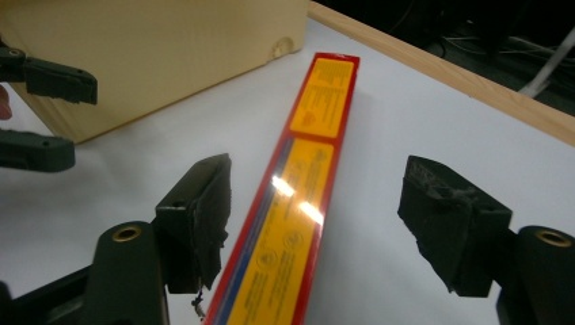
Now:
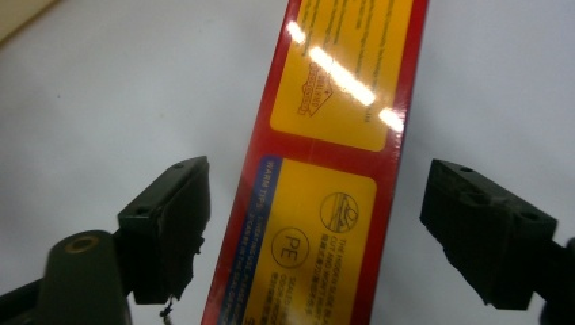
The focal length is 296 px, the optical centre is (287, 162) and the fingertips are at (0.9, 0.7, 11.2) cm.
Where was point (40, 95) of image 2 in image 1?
[160, 136]
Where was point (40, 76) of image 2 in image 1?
[162, 129]
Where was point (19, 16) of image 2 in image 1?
[162, 103]
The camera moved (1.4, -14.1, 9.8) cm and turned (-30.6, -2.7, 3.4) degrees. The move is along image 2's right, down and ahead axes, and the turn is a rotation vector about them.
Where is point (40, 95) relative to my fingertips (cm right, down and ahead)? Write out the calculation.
Same point in image 1: (160, 136)
Lens distortion: small
Corrected for the turn = (160, 136) rotated by (30.6, 2.7, -3.4) degrees = (145, -37)
Parallax in y = -37 - 95 = -132 px
Pixels from centre = -37 - 162 = -199 px
Depth = (focal length * move down - pixels from centre * move ahead) / parallax = (296 * (-14.1) - (-199) * 9.8) / (-132) = (-4173.6 - (-1950.2)) / (-132) = -2223.4 / (-132) = 16.8 cm
Right of the camera ~ -14.2 cm
Down from the camera ~ -3.8 cm
Offset = (right, down, depth) - fingertips = (-14.2, -3.8, 16.8) - (0.9, 0.7, 11.2) = (-15.1, -4.5, 5.6) cm
Is that point where the fingertips would close? no
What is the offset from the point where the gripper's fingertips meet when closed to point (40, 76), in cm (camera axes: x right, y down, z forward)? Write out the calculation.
Same point in image 1: (162, 129)
Lens distortion: small
Corrected for the turn = (162, 129) rotated by (30.6, 2.7, -3.4) degrees = (144, -48)
Parallax in y = -48 - 76 = -124 px
Pixels from centre = -48 - 162 = -210 px
Depth = (focal length * move down - pixels from centre * move ahead) / parallax = (296 * (-14.1) - (-210) * 9.8) / (-124) = (-4173.6 - (-2058)) / (-124) = -2115.6 / (-124) = 17.1 cm
Right of the camera ~ -14.5 cm
Down from the camera ~ -5.0 cm
Offset = (right, down, depth) - fingertips = (-14.5, -5.0, 17.1) - (0.9, 0.7, 11.2) = (-15.4, -5.7, 5.9) cm
Is that point where the fingertips would close? no
